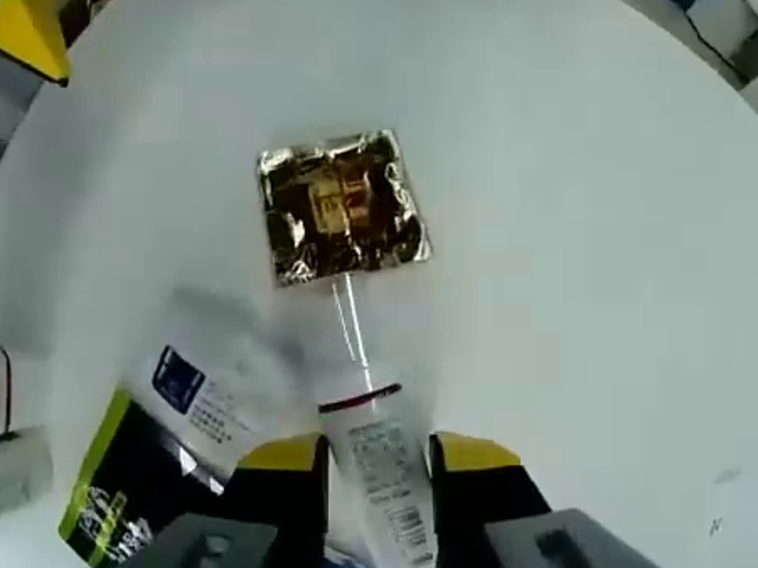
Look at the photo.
Check whether the object at (x=342, y=206) measures more than 40 millimetres from side to side. (Y/N) Y
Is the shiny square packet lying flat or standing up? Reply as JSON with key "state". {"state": "lying flat"}
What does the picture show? A gripper with yellow-and-black fingers is over a white table holding several small packets, including a shiny square one.
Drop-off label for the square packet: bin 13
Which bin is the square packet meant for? Bin 13
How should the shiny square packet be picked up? Grip it gently by one edge so the thin wrapper isn't crushed or torn.
